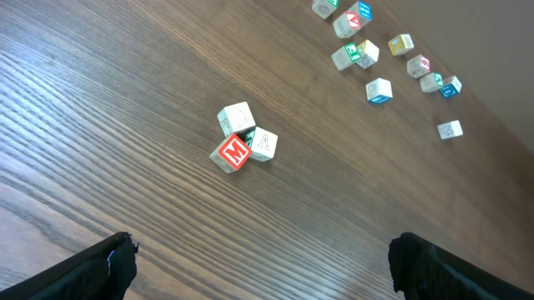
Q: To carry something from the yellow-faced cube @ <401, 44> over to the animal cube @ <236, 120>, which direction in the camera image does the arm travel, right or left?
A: left
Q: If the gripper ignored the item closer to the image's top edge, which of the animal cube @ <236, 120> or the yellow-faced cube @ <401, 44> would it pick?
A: the animal cube
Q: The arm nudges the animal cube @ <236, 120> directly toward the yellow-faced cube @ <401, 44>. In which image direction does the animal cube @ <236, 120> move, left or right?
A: right
